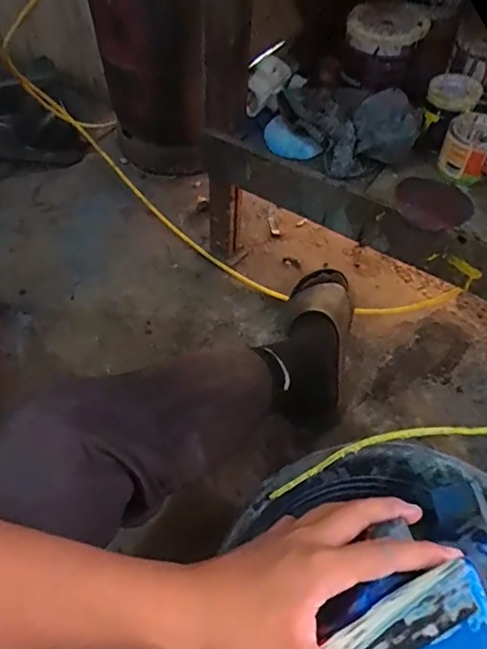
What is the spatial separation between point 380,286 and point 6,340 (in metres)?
0.673

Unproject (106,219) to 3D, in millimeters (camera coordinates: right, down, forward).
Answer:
(-278, -214, 1001)

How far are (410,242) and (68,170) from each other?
79.1 cm

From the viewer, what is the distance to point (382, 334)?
2.826 feet

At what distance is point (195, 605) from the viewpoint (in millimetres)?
286

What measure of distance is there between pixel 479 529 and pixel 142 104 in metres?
0.989

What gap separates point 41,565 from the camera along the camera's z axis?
28.9 cm

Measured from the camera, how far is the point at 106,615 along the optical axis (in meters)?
0.284

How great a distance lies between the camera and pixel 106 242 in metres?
0.983

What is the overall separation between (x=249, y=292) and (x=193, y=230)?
190mm

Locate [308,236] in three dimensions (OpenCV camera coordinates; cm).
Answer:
(12.8, -17.5, 98.2)

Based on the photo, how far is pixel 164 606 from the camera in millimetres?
287

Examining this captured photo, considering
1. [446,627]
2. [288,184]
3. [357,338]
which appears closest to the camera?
[446,627]

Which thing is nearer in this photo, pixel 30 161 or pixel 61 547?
pixel 61 547

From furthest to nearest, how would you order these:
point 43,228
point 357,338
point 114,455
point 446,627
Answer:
point 43,228 → point 357,338 → point 114,455 → point 446,627

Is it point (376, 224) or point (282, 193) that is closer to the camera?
point (376, 224)

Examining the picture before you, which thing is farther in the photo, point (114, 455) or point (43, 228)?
point (43, 228)

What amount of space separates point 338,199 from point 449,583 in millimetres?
501

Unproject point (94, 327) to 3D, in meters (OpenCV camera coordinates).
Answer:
(-0.269, 0.006, 0.891)

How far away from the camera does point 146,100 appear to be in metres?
1.032

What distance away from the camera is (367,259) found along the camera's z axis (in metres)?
0.946

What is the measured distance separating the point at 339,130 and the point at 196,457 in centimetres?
45.6

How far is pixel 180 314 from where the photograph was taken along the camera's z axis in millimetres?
899
